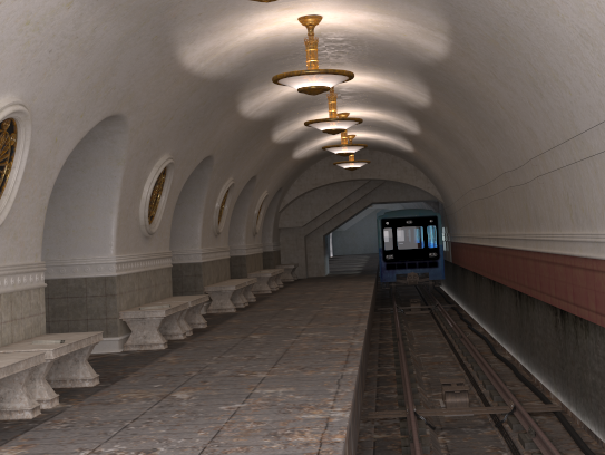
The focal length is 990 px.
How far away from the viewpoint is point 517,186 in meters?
14.6

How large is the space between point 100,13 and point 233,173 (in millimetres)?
11641

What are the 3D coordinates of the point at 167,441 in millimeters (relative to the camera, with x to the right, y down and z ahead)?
(-917, 1449, 6851)

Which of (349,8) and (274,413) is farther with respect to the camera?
(349,8)

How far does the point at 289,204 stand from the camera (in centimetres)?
3189

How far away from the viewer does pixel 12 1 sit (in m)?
7.31

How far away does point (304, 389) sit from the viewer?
8792mm

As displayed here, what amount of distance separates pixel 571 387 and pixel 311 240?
70.7ft

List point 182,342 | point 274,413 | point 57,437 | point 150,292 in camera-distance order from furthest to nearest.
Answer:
point 150,292 → point 182,342 → point 274,413 → point 57,437

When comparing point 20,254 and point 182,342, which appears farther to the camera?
point 182,342

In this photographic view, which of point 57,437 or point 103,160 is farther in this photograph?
point 103,160

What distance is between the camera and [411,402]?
12.6 m

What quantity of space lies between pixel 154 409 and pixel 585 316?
4.98 m

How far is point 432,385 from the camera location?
1607 cm

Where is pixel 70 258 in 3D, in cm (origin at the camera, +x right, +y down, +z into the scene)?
(-298, 39, 1284)

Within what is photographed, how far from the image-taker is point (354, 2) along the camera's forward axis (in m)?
11.1

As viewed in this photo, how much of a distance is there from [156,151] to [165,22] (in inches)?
150

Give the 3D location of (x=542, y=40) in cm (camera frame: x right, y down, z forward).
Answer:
(213, -166, 866)

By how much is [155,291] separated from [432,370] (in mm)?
5542

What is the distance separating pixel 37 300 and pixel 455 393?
20.0 ft

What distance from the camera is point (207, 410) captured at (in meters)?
7.97

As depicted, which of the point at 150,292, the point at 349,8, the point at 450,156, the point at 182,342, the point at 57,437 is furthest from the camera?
the point at 450,156

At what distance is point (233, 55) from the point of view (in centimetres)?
1284
